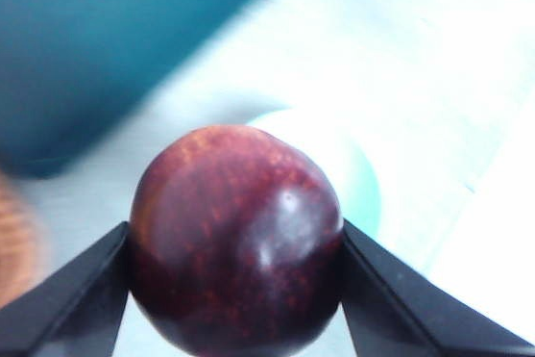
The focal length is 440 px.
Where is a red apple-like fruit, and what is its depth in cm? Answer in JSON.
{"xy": [237, 221], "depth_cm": 9.2}
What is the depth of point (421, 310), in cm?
7.6
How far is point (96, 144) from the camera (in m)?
0.314
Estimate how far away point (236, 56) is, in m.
0.364
